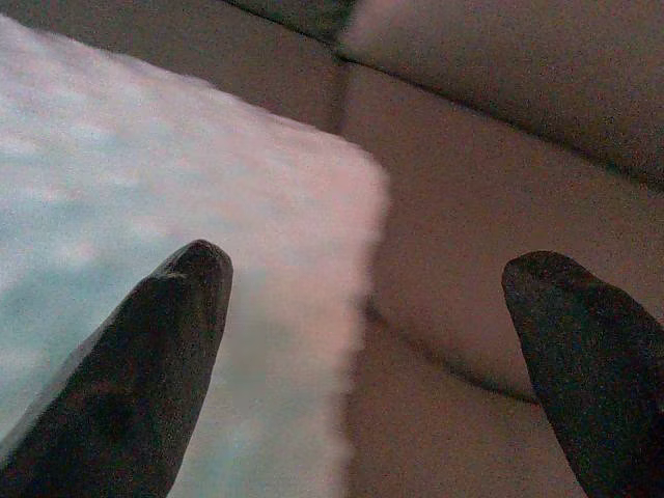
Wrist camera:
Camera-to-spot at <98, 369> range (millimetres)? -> About 59 millimeters
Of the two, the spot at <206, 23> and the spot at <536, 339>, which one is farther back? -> The spot at <206, 23>
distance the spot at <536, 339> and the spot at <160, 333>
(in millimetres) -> About 76 millimeters
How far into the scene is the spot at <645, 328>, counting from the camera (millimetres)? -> About 65 millimeters
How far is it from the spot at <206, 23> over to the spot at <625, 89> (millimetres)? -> About 421 millimeters
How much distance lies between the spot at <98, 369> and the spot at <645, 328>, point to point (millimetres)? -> About 83 millimeters
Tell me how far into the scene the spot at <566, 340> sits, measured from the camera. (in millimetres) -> About 79 millimeters
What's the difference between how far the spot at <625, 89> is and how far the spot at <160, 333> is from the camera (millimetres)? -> About 360 millimeters
